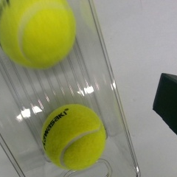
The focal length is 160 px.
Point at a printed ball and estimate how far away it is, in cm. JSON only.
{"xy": [74, 136], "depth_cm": 13.7}
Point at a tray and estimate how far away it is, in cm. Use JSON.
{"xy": [74, 80], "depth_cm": 19.2}
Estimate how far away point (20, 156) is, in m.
0.208
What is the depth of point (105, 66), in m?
0.194
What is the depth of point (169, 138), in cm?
24.1
